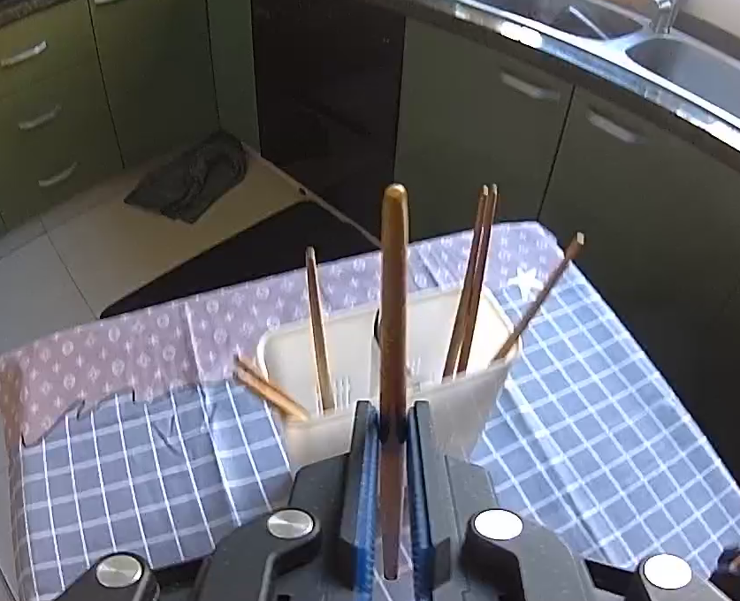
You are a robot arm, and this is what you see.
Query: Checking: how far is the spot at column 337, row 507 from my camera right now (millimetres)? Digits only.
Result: 89
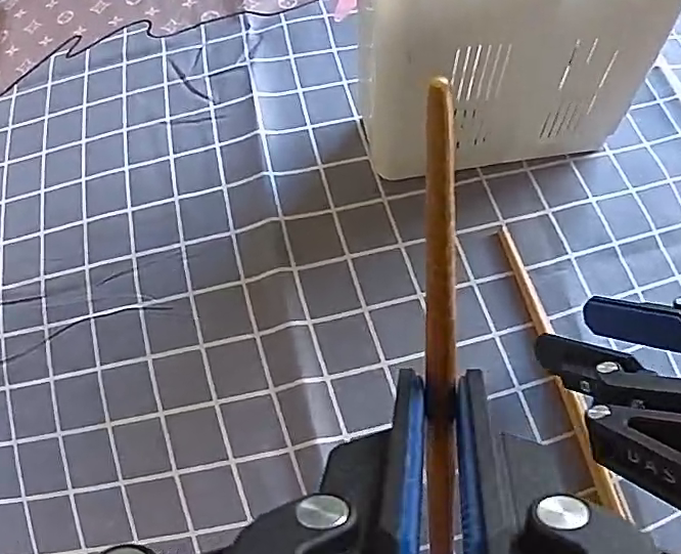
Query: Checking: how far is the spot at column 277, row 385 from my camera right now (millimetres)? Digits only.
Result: 276
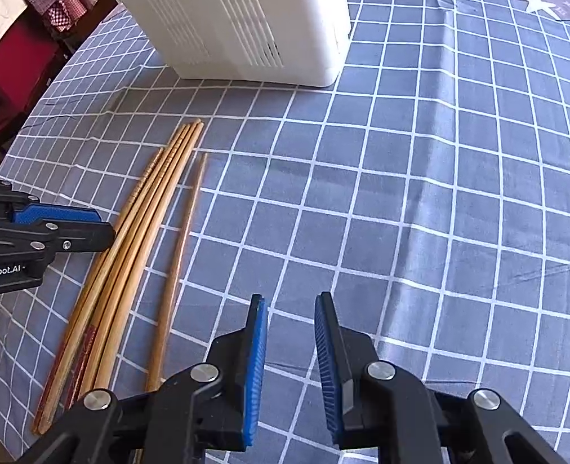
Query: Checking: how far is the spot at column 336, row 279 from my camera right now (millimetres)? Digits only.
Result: 162
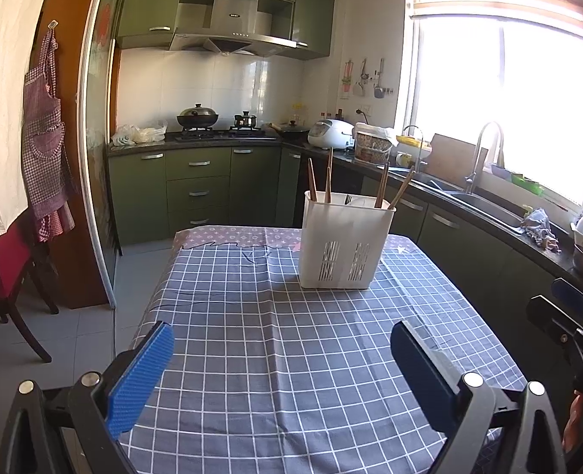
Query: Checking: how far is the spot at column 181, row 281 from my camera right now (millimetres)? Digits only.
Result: 429
